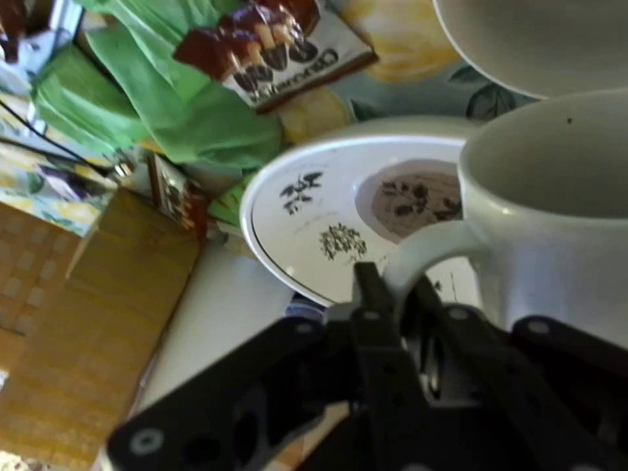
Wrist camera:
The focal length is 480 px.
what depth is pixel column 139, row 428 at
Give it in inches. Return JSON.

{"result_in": 3.4}

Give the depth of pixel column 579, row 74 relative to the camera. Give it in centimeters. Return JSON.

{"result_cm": 23.3}

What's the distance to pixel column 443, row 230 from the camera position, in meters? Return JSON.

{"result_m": 0.153}

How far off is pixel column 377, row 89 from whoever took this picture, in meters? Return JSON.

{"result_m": 0.346}

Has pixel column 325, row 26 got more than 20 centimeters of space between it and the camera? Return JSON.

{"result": true}

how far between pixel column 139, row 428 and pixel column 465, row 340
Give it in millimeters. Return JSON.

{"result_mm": 73}

